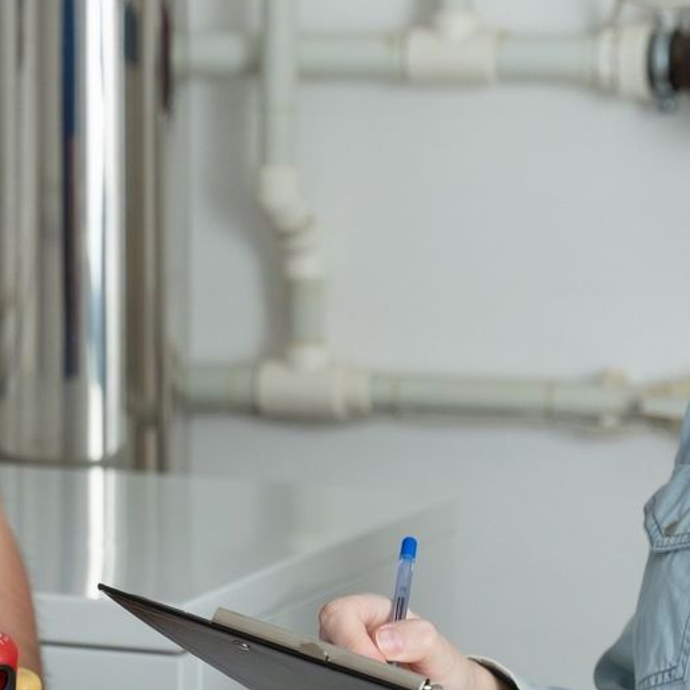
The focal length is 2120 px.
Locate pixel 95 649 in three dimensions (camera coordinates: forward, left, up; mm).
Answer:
(1605, 185, -224)

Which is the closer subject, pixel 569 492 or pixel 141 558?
pixel 141 558

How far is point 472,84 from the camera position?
2346 millimetres

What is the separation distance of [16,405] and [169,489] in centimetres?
27

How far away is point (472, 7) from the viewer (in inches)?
92.1

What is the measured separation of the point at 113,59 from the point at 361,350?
0.49 meters

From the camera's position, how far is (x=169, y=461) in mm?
2325

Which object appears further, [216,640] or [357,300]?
[357,300]

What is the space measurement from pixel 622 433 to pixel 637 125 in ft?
1.12

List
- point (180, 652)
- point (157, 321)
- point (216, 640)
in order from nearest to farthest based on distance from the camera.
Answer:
1. point (216, 640)
2. point (180, 652)
3. point (157, 321)

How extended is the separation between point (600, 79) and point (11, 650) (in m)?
1.26

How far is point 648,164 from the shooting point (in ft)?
7.64

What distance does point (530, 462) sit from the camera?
2424 millimetres

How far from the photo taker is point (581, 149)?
2.35 m

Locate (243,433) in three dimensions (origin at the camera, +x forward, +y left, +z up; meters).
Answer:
(2.53, 0.12, -0.10)

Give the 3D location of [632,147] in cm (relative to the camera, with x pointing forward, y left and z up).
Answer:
(233, -32, 22)

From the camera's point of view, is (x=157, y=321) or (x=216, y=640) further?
(x=157, y=321)

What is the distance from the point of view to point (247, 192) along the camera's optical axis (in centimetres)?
249

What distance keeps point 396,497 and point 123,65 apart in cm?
54

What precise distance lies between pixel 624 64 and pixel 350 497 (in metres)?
0.57

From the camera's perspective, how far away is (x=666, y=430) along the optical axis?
2361 millimetres

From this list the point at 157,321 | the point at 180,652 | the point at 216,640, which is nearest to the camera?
the point at 216,640

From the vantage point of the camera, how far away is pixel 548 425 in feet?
7.89
